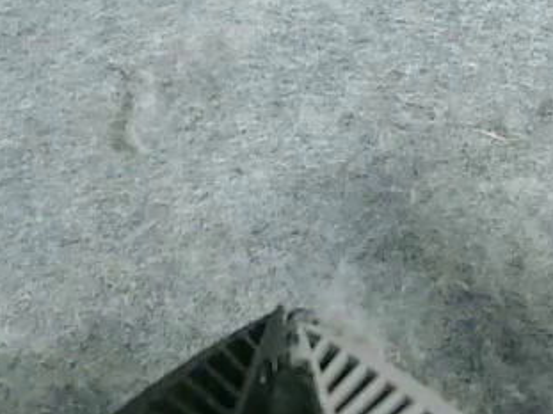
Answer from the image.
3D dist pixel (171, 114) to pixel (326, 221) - 7.4 cm
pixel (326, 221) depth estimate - 24.7 cm
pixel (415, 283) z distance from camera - 22.9 cm
